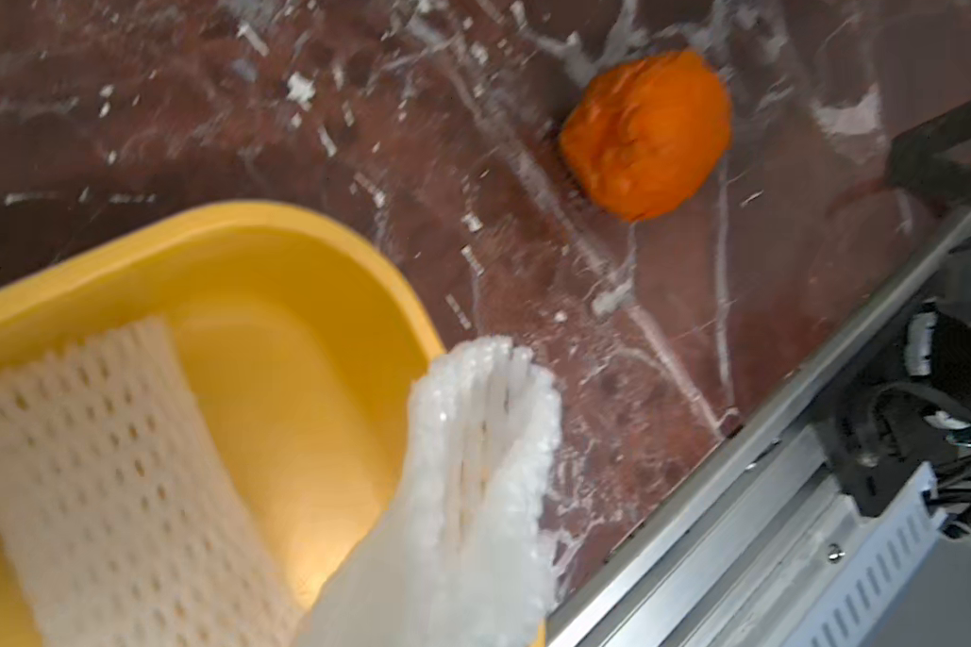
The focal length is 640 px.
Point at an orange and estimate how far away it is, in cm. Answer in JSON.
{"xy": [644, 138], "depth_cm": 23.6}
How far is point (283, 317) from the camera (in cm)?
21.6
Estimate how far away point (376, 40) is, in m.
0.245
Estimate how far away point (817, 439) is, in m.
0.337
